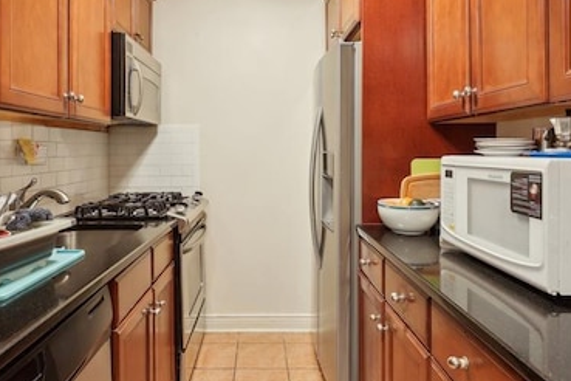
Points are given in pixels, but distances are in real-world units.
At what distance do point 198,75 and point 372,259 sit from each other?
1.89 meters

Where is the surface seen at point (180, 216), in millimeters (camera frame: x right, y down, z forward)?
(-544, 125, 2262)

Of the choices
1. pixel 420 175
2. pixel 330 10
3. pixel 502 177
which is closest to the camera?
pixel 502 177

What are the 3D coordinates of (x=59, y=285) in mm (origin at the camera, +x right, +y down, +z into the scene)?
(-577, 239, 1119)

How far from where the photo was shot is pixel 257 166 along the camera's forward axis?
3.16 meters

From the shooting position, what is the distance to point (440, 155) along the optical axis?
7.12 ft

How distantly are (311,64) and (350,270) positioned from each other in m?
1.61

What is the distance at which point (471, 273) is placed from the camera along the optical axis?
139 centimetres

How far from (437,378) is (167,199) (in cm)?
184

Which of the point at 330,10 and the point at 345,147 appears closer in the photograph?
the point at 345,147

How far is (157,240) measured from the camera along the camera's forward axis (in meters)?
1.82

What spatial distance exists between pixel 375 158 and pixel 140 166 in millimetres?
1747

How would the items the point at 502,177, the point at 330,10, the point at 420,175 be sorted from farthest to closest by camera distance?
the point at 330,10 > the point at 420,175 > the point at 502,177

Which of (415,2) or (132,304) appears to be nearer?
(132,304)

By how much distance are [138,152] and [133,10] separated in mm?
985

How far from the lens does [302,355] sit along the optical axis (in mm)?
2915

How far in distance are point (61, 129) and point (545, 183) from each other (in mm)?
2240

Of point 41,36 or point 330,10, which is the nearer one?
point 41,36

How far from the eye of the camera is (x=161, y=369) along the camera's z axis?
77.7 inches

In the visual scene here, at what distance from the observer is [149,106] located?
2.68 metres

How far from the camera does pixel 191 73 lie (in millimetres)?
3067

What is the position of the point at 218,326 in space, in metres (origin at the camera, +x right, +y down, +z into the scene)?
(-0.48, 0.95, 3.24)

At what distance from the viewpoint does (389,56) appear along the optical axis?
2094mm
